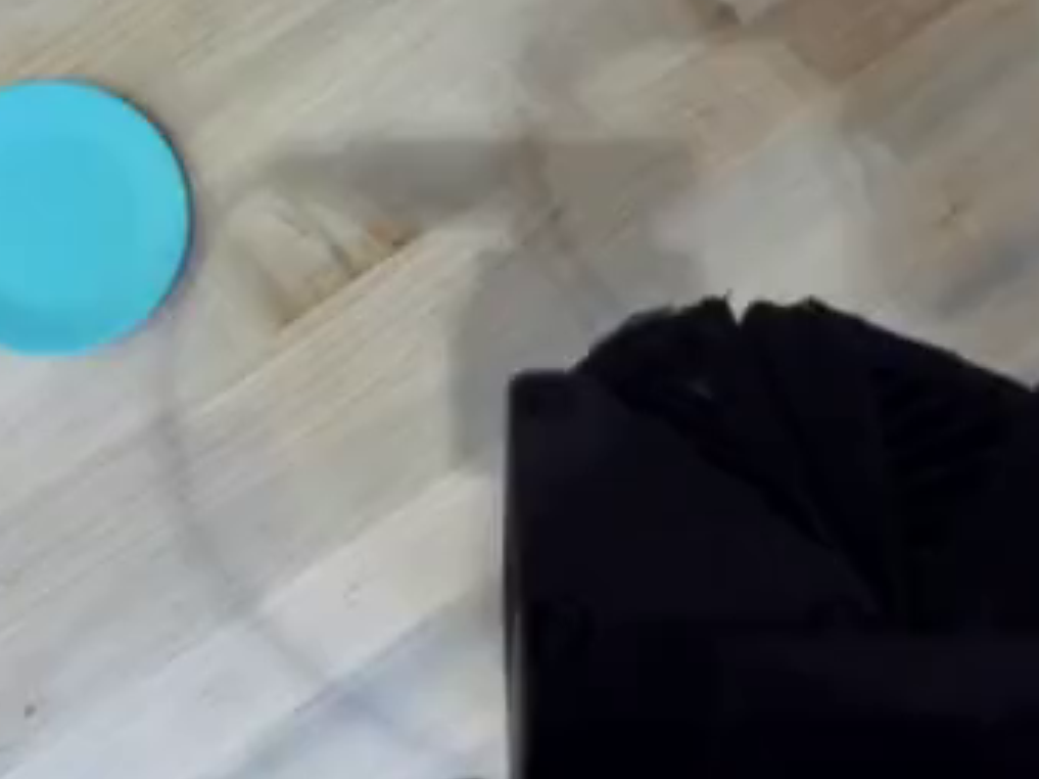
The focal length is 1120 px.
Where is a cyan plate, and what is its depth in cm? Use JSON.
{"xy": [50, 216], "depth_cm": 47.0}
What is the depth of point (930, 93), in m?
0.487
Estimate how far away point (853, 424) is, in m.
0.164
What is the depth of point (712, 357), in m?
0.175
